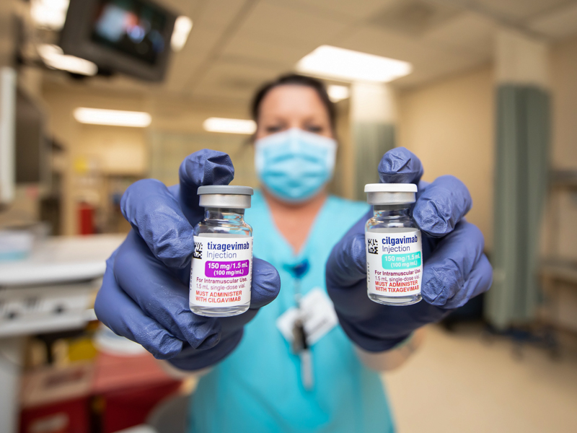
Say the depth of the blue surgical face mask.
Options: 302 mm | 158 mm | 1099 mm | 576 mm
576 mm
